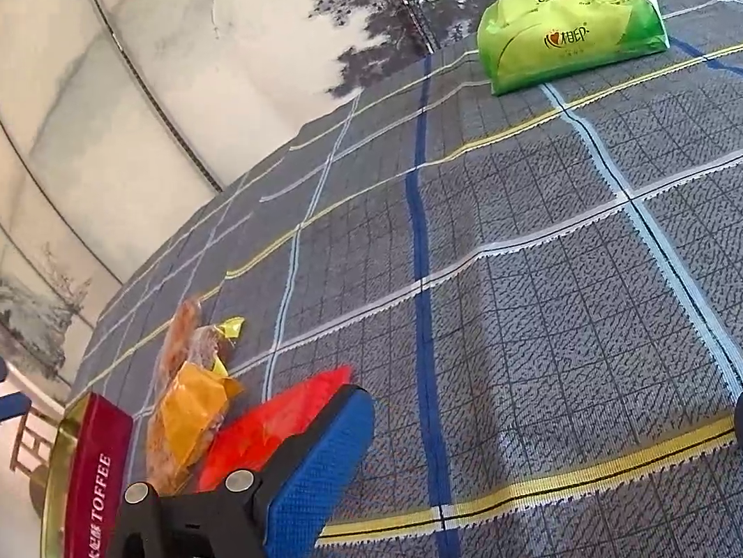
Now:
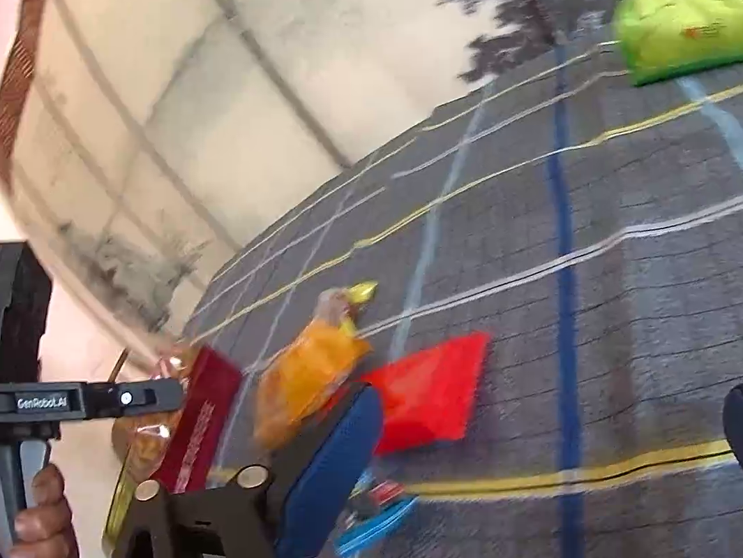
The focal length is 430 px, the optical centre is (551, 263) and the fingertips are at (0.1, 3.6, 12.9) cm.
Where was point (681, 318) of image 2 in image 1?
[539, 340]
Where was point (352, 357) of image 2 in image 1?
[225, 400]
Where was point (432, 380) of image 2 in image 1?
[299, 420]
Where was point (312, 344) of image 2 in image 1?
[186, 387]
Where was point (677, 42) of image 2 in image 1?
[539, 49]
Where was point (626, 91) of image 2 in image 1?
[487, 101]
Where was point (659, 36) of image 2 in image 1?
[520, 43]
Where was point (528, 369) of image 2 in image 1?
[392, 402]
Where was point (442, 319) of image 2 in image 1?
[307, 353]
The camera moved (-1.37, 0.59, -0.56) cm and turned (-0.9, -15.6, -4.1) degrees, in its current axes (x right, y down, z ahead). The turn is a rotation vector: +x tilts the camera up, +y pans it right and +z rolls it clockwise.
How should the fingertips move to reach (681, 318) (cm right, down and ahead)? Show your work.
Same point in image 1: (539, 340)
Lens distortion: too large to triangulate
Estimated depth ≈ 15.5 cm
Right of the camera ≈ 4.9 cm
Down from the camera ≈ 2.1 cm
From the fingertips = (right, down, depth) - fingertips = (4.9, 2.1, 15.5) - (0.1, 3.6, 12.9) = (4.8, -1.5, 2.6) cm
Would the fingertips close on that exact spot? no
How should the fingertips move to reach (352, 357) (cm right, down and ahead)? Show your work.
Same point in image 1: (225, 400)
Lens distortion: too large to triangulate
Estimated depth ≈ 20.8 cm
Right of the camera ≈ -10.6 cm
Down from the camera ≈ 5.0 cm
From the fingertips = (right, down, depth) - fingertips = (-10.6, 5.0, 20.8) - (0.1, 3.6, 12.9) = (-10.7, 1.4, 7.9) cm
Would the fingertips close on that exact spot? no
